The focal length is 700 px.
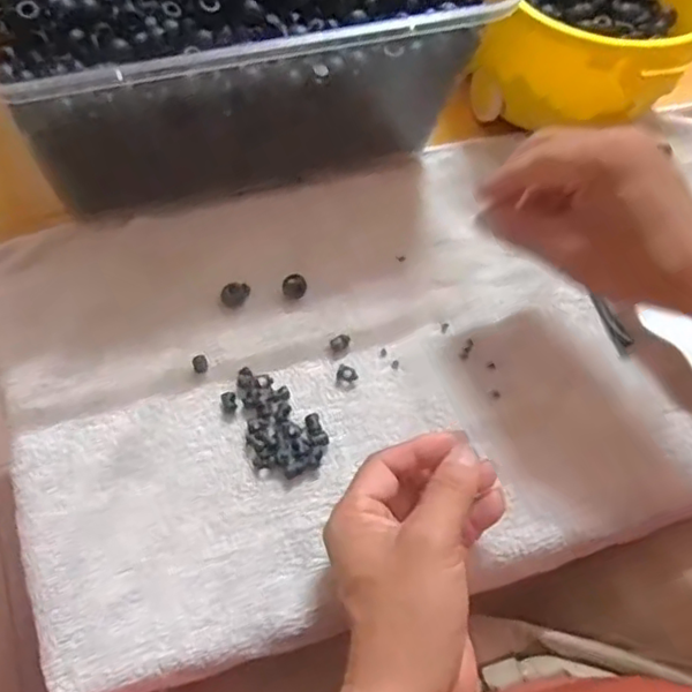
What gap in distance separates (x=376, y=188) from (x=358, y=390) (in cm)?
15.2

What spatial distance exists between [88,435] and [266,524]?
4.60 inches

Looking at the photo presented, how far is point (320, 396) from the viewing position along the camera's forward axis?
0.424m

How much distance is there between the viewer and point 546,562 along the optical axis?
1.306 ft

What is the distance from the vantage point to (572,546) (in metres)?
0.405

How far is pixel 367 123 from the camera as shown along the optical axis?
19.27 inches

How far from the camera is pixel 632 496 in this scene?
1.378ft

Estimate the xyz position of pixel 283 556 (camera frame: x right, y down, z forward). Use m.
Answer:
(-0.035, 0.115, 0.377)

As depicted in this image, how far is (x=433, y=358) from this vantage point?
444 millimetres

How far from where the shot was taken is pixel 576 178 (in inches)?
14.12

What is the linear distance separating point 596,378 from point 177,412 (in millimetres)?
264

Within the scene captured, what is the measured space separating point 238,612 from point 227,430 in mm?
102

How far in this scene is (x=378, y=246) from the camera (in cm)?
47.9

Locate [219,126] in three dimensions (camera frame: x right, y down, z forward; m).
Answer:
(-0.086, -0.149, 0.467)

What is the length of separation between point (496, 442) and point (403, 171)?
0.200 m

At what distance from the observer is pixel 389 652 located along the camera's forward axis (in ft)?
0.967

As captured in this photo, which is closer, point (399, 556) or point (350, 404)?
point (399, 556)

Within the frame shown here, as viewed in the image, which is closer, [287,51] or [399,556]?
[399,556]

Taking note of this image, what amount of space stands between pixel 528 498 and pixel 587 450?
52 mm

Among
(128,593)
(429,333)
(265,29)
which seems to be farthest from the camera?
(429,333)

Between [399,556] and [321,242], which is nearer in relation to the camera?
[399,556]

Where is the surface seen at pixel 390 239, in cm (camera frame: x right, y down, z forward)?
(3.0, -7.3, 48.2)

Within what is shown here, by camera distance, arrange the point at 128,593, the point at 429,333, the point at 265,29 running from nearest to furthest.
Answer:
the point at 128,593, the point at 265,29, the point at 429,333
